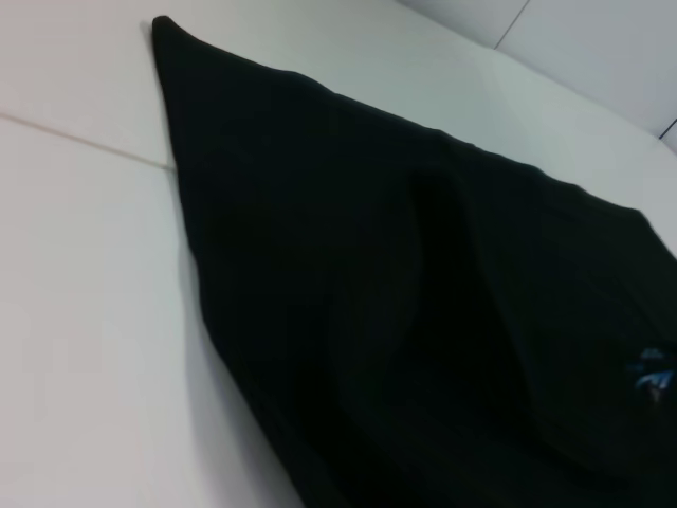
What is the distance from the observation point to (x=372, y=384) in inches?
10.74

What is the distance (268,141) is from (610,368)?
0.250 meters

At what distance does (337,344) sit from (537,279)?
0.215 meters

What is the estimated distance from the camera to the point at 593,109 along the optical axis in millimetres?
1020

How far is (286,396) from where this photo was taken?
0.245 metres

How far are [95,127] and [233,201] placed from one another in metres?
0.075

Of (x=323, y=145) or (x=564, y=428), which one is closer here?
(x=564, y=428)

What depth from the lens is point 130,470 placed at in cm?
19.7

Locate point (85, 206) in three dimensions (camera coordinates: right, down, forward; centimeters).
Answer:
(-10.3, -2.2, 27.1)

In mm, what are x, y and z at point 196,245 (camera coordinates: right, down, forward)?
(-59, -6, 284)

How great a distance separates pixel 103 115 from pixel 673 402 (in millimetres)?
375

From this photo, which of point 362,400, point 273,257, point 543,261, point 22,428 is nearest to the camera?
point 22,428

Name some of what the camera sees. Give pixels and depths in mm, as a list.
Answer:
- black shirt (423,297): 347 mm

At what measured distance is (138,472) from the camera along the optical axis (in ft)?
0.648

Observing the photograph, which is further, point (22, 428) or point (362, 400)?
point (362, 400)

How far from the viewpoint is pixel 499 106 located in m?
0.743

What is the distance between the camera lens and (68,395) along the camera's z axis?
204mm

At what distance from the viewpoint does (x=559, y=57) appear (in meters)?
0.988
